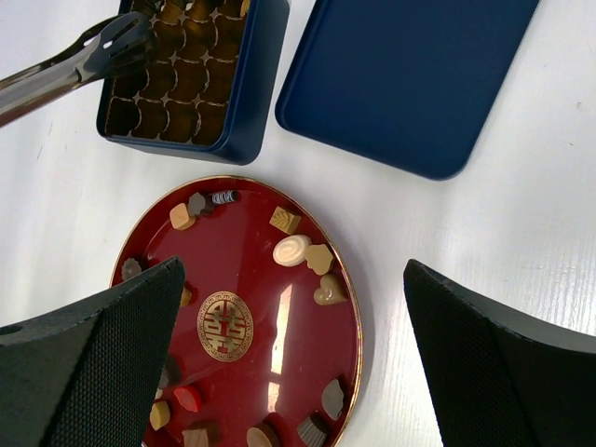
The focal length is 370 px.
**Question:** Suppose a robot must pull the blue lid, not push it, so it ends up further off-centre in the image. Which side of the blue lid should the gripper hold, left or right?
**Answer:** right

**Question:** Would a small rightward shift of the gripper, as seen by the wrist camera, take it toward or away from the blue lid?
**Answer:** toward

